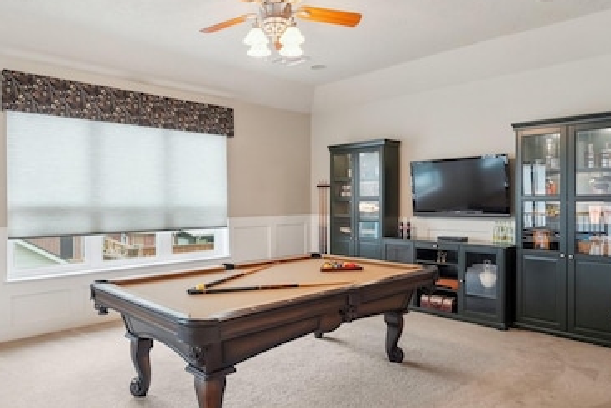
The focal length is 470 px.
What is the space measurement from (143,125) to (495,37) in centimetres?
375

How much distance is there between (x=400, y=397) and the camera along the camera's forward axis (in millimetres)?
3317

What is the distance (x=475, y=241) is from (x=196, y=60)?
377 centimetres

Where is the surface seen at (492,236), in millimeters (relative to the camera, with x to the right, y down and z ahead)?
(2039, 359, 5655)

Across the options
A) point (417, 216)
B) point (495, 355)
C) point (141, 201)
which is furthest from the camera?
point (417, 216)

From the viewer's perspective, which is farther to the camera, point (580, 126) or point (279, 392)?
point (580, 126)

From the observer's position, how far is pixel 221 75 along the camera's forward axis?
18.0 feet

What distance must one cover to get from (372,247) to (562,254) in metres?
2.04

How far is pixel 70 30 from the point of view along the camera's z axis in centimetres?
393

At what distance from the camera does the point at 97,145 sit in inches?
185

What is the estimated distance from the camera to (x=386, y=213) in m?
6.15

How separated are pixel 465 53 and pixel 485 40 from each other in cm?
29

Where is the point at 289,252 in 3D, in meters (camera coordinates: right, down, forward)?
(-0.28, 0.73, 7.03)

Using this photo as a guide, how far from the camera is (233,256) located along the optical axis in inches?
243

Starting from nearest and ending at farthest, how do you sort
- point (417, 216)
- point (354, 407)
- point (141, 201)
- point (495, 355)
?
point (354, 407) → point (495, 355) → point (141, 201) → point (417, 216)

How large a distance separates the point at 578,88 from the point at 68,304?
5570 mm

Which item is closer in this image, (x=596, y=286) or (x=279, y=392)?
(x=279, y=392)

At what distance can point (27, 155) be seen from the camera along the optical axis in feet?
13.7

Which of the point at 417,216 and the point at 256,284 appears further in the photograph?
the point at 417,216

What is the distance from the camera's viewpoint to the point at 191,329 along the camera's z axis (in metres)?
2.18

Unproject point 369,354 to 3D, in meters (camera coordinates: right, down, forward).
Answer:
(0.51, 1.29, 4.16)

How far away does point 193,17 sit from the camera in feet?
12.8

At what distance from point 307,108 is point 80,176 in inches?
142
